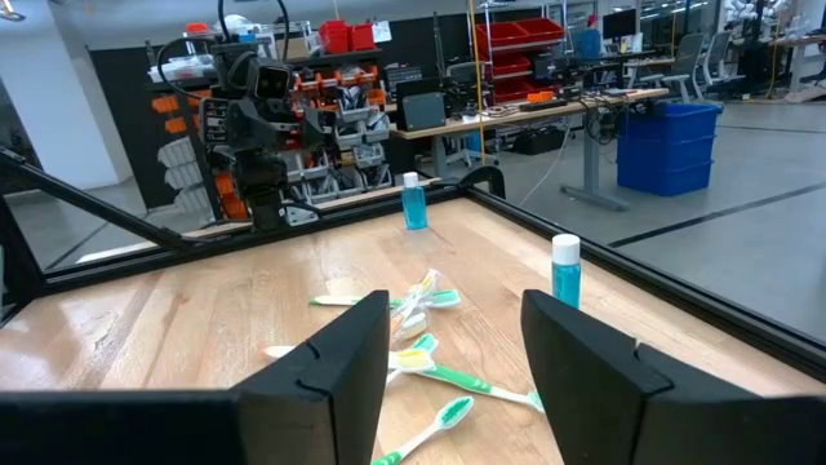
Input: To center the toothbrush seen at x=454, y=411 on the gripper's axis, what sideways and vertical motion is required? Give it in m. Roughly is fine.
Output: 0.02 metres to the right, 0.16 metres down
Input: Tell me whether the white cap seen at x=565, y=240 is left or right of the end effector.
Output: Right
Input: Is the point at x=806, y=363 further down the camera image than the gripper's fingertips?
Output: Yes
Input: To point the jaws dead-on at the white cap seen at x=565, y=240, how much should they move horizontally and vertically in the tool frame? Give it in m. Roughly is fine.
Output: 0.12 metres to the right, 0.07 metres down
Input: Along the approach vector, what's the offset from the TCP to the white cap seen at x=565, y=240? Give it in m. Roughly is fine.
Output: About 0.24 metres
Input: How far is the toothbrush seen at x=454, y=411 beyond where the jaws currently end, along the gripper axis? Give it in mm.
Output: About 135 millimetres
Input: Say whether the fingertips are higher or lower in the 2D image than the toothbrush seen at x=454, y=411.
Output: Higher
